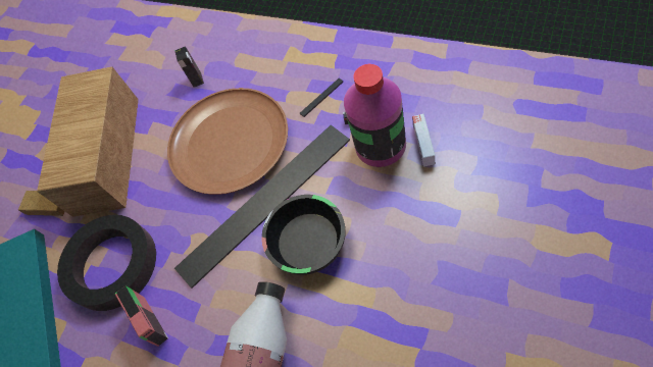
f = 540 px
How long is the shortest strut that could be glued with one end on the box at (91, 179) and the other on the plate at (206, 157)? 6 cm
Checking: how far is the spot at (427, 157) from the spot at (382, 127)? 8 cm
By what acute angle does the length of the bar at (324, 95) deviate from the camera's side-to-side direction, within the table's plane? 44°
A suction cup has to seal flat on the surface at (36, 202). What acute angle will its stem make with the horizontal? 90°
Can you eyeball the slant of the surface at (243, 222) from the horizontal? 0°
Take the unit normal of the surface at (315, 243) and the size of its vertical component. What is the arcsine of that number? 90°
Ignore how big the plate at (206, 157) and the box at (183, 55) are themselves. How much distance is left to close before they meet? 4 cm
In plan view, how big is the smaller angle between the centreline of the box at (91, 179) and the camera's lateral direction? 85°
